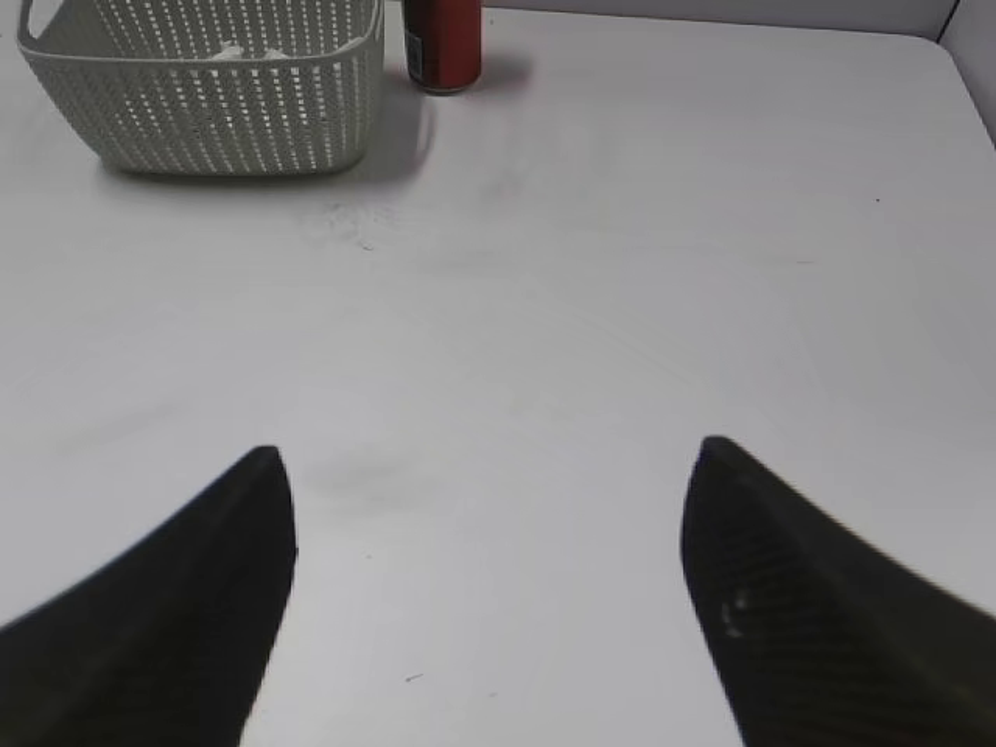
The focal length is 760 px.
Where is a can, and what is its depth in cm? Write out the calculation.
Location: (441, 27)
Opposite edges: (406, 47), (481, 47)
Size in the image = 481 - 406 = 75 px
True size ~ 5.3 cm
Distance from the camera = focal length * true size / size in the image = 760 * 5.3 / 75 = 53.7 cm
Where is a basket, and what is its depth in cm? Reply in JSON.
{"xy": [126, 69], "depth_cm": 41.4}
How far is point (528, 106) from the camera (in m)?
0.552
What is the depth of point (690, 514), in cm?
11.9
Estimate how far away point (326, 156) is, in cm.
47.5
